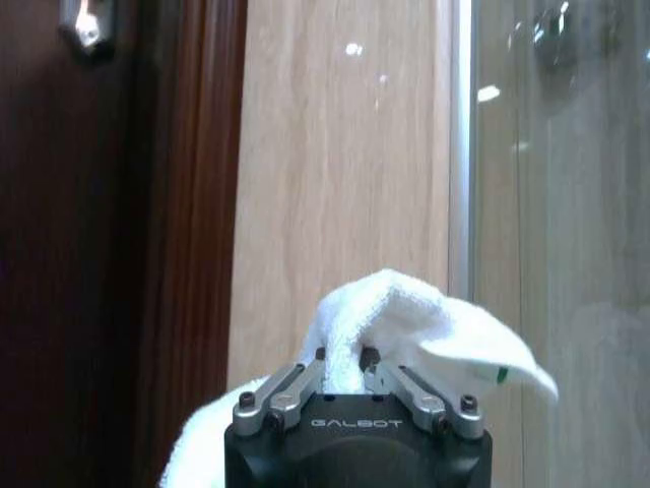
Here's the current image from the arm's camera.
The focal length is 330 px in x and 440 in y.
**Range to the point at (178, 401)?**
Somewhere near 28.6cm.

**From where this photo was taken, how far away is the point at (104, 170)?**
34.3cm or so.

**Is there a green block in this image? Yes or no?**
No

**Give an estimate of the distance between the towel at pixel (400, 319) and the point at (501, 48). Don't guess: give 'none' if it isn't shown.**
Estimated: 65.3cm.

